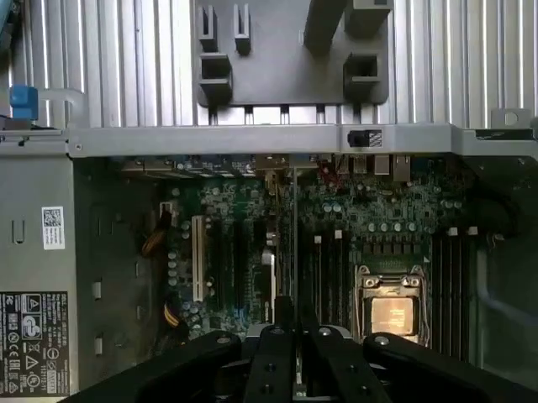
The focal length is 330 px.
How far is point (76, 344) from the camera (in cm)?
19.9
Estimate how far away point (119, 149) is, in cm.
19.1
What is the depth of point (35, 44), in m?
0.36
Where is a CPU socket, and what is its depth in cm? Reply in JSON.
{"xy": [391, 314], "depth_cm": 33.8}
